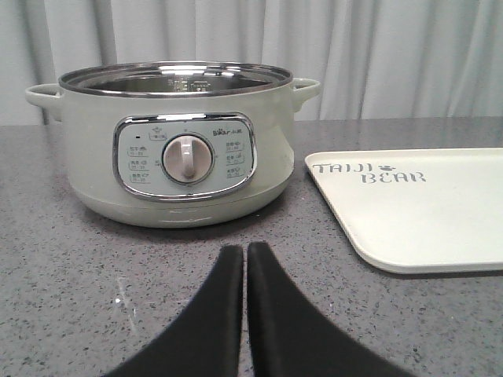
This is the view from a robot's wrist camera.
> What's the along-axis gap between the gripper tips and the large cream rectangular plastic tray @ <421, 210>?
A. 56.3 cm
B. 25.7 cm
B
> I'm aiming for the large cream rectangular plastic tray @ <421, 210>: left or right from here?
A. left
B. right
B
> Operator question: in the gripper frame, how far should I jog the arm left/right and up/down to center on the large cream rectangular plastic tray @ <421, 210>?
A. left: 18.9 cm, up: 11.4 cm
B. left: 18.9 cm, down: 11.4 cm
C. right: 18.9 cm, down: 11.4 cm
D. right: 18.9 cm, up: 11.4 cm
C
